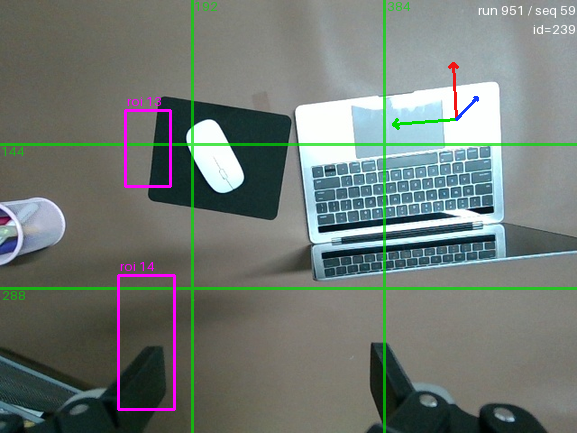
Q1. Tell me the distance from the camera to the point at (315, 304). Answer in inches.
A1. ~22.4 inches

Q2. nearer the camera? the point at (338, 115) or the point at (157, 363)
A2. the point at (157, 363)

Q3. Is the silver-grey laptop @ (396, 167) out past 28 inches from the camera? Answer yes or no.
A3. no

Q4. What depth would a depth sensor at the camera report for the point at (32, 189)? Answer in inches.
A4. ~21.9 inches

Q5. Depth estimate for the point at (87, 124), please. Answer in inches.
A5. ~21.2 inches

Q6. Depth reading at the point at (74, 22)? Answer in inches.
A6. ~20.4 inches

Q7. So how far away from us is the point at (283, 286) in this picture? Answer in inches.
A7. ~22.3 inches

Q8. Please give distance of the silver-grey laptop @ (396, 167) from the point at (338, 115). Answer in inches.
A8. ~4.6 inches

